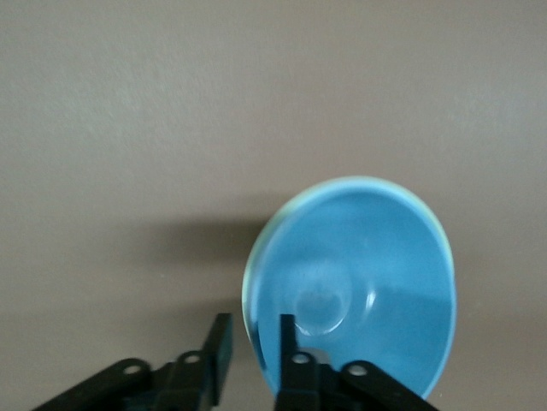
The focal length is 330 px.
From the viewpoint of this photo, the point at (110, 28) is 8.1 inches away.
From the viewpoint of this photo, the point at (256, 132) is 9.1 inches away.
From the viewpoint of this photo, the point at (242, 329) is 9.7 inches away.
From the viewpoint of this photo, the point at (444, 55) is 10.0 inches away.
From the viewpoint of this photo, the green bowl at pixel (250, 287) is 6.9 inches away.
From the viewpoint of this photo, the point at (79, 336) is 8.8 inches away.
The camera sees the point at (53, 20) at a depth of 7.9 inches.
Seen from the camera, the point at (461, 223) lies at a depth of 10.8 inches.
